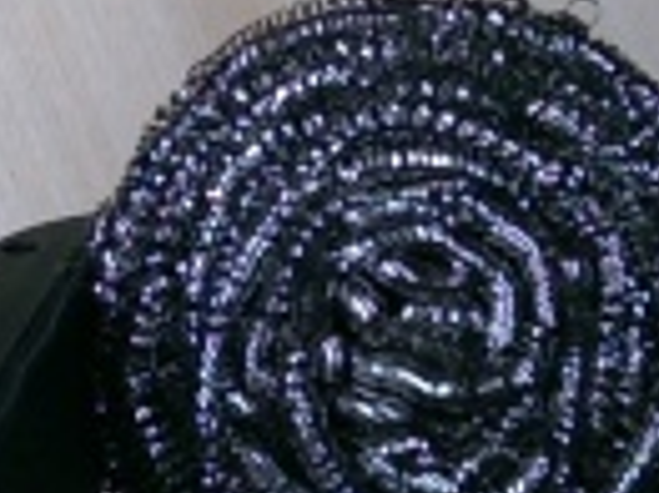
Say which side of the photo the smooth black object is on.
It is on the left side.
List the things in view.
There is a shiny coiled metal scrubber, a smooth black object at the left edge, and a pale surface behind them.
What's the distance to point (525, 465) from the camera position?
Around 7.1 centimeters
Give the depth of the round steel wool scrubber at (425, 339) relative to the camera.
Around 7.0 centimeters
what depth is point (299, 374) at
Around 7.2 centimeters
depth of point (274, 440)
Around 7.2 centimeters
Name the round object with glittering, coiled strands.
a steel wool scrubber
